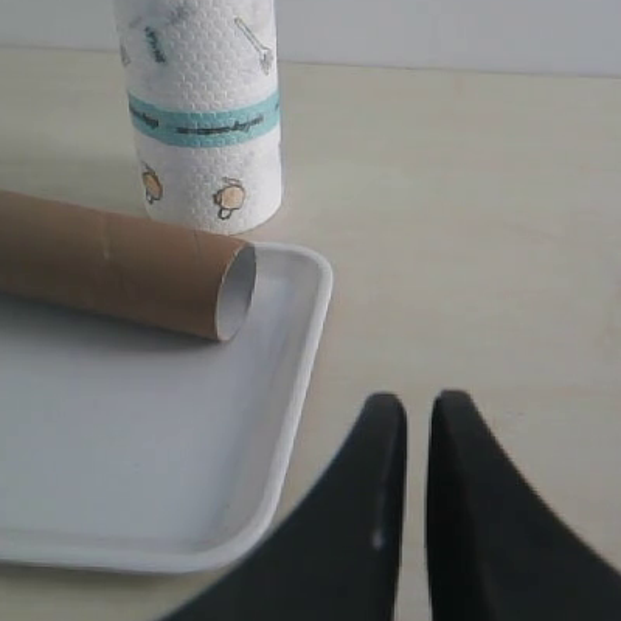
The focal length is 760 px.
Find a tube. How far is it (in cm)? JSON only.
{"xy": [89, 255], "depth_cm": 35.7}
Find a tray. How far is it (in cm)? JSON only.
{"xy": [266, 478], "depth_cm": 31.0}
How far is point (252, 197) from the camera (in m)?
0.447
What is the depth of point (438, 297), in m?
0.412
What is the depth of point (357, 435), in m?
0.100
